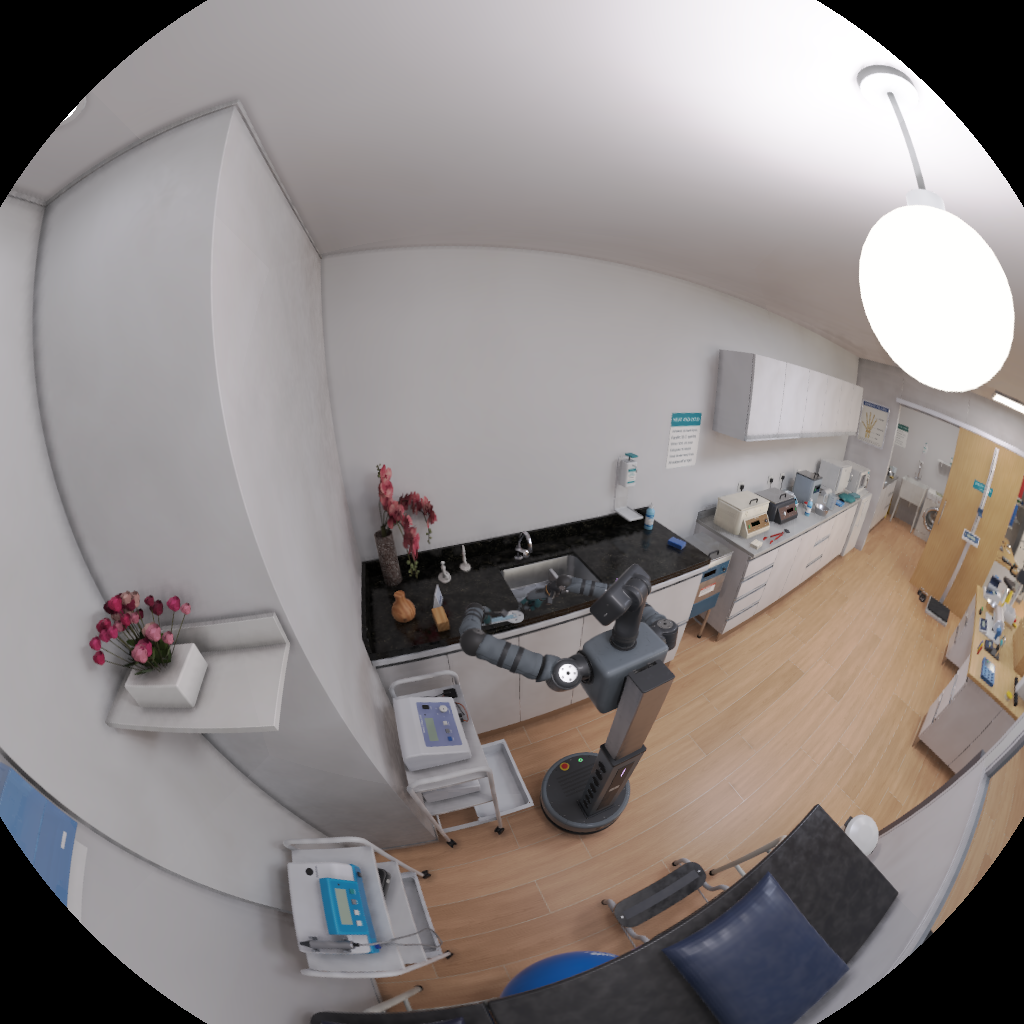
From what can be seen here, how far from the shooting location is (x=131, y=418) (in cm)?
31.7

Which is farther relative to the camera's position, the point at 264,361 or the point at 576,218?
the point at 576,218

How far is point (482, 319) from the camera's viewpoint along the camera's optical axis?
1470 millimetres

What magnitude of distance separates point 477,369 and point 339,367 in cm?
62.6

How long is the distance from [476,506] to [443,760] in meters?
1.22

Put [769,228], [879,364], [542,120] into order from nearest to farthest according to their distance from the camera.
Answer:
[542,120], [769,228], [879,364]

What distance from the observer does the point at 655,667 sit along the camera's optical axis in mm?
855

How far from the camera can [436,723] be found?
107.6cm

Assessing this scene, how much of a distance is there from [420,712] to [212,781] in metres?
0.75

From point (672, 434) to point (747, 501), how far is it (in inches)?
34.18

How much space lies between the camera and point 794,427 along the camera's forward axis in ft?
7.06

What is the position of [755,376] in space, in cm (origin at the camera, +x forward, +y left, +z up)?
(178.8, -153.2, 85.3)

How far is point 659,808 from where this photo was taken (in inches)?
52.91

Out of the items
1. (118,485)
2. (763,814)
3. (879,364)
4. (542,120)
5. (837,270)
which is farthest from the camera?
(879,364)

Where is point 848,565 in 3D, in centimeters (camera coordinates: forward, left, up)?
(308.3, -424.4, -67.5)

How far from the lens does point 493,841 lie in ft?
4.13

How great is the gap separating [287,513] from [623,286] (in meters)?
1.88

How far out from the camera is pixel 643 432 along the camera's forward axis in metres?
2.03

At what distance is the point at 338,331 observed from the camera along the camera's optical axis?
1275 millimetres

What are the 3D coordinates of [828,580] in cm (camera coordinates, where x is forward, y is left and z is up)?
(290.3, -358.6, -77.6)

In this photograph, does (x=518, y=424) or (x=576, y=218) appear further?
(x=518, y=424)

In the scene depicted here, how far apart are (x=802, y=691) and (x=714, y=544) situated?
4.572 ft

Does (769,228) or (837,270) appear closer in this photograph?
(769,228)
